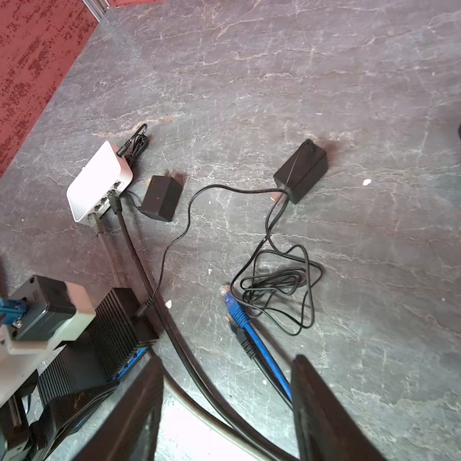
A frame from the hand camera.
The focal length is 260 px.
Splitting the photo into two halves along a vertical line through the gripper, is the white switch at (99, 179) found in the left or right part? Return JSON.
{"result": "left"}
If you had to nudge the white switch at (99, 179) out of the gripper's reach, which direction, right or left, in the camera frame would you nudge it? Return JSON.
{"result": "left"}
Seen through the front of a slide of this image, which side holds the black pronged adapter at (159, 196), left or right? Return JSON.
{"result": "left"}
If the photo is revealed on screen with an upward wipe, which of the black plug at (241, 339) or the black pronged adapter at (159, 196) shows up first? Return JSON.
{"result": "the black plug"}
